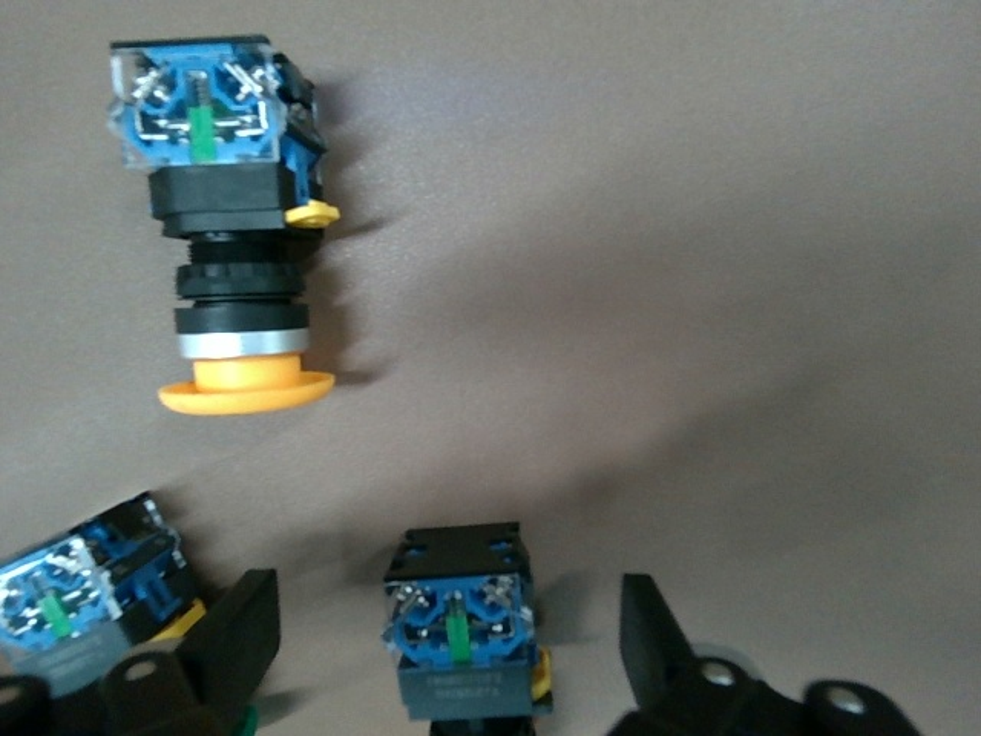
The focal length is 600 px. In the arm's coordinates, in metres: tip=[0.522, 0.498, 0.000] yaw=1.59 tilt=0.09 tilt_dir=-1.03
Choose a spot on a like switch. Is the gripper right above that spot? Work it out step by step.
Like switch: pixel (459, 637)
Going straight down, the gripper lands at: (455, 586)
Error right in the picture ≈ 0.004 m
Error up in the picture ≈ -0.001 m
Picture right, in the arm's axes = (cos(yaw), sin(yaw)) = (cos(1.59), sin(1.59)) = (-0.019, 1.000)
Picture up, in the arm's axes = (-sin(yaw), cos(yaw)) = (-1.000, -0.019)
Move = error right * picture right + error up * picture up = 0.004 * (-0.019, 1.000) + (-0.001) * (-1.000, -0.019) = (0.001, 0.004) m
New position = tip + move = (0.522, 0.498) + (0.001, 0.004) = (0.523, 0.502) m
Length of the move = sqrt(0.001^2 + 0.004^2) = 0.004 m
Lined up (within 0.02 m)? 0.004 < 0.02, so yes
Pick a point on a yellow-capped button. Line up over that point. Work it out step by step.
Yellow-capped button: pixel (223, 229)
Going straight down, the gripper lands at: (455, 586)
Error right in the picture ≈ -0.043 m
Error up in the picture ≈ 0.096 m
Picture right, in the arm's axes = (cos(yaw), sin(yaw)) = (cos(1.59), sin(1.59)) = (-0.019, 1.000)
Picture up, in the arm's axes = (-sin(yaw), cos(yaw)) = (-1.000, -0.019)
Move = error right * picture right + error up * picture up = -0.043 * (-0.019, 1.000) + 0.096 * (-1.000, -0.019) = (-0.095, -0.045) m
New position = tip + move = (0.522, 0.498) + (-0.095, -0.045) = (0.427, 0.453) m
Length of the move = sqrt((-0.095)^2 + (-0.045)^2) = 0.105 m
Lined up already (within 0.02 m)? 0.105 >= 0.02, so no
